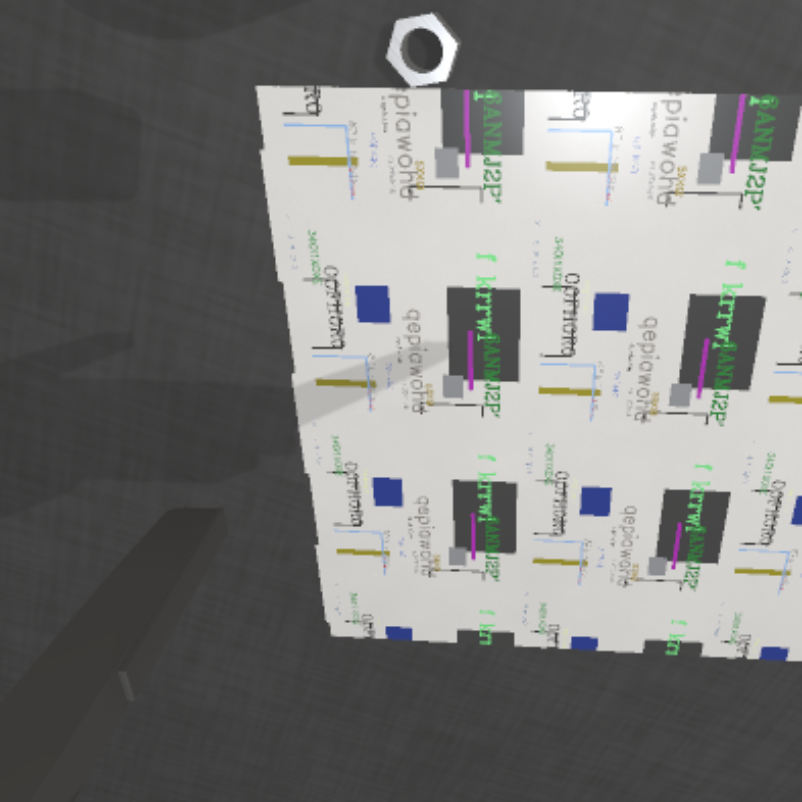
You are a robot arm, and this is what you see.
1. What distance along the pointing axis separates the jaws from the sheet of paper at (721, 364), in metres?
Around 0.115 metres to go.
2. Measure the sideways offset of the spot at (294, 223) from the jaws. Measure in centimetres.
From here, 6.9 centimetres to the left.
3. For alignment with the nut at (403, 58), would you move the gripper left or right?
Going by the photo, left.
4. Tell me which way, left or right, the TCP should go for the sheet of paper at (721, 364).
Should be right.
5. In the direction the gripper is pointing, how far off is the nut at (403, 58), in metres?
0.109 metres or so.
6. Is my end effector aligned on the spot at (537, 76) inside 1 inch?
no
